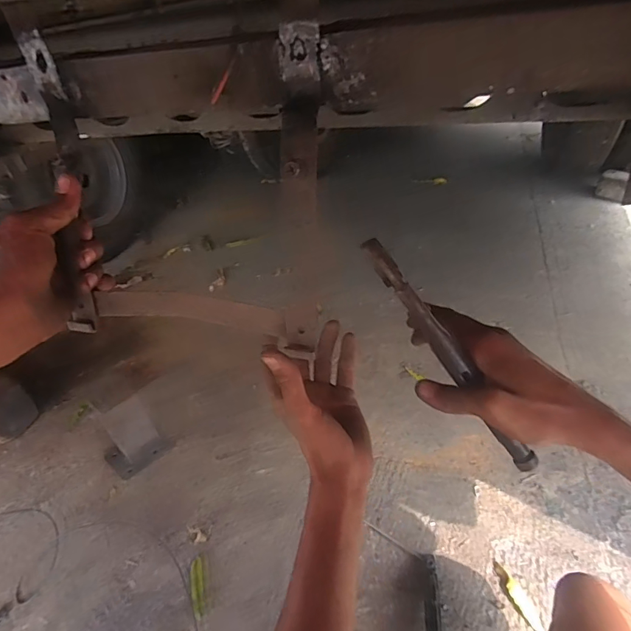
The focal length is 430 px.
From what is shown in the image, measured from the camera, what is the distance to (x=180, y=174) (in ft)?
8.543

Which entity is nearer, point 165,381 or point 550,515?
point 550,515

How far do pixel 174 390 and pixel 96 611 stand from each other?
61.5 cm

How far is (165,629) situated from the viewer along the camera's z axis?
2.672 ft

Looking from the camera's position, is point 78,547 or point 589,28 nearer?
point 589,28

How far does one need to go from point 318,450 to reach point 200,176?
261.0 cm

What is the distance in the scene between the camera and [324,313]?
5.284 feet

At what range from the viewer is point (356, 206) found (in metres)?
2.852

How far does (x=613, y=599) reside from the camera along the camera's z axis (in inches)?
22.61

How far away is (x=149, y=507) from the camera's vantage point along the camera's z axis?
1.046 m

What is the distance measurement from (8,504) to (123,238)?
1708 millimetres

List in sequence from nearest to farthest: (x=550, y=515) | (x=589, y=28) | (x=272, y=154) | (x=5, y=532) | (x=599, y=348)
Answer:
1. (x=589, y=28)
2. (x=550, y=515)
3. (x=5, y=532)
4. (x=599, y=348)
5. (x=272, y=154)

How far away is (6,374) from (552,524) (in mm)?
1514

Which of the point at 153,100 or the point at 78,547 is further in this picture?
the point at 78,547

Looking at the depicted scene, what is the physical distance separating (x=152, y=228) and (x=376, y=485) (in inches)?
85.18

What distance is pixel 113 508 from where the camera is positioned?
1059 mm

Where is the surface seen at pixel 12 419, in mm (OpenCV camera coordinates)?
(-907, 315, 1248)

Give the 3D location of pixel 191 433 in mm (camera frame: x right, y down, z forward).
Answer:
(-359, 346, 1219)

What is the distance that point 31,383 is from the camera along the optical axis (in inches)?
53.03

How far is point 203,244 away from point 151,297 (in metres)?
1.822

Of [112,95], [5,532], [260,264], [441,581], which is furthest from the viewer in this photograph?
[260,264]

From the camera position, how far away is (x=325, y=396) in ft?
1.318

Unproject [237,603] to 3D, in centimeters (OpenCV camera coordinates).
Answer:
(-15.9, 58.2, 82.8)
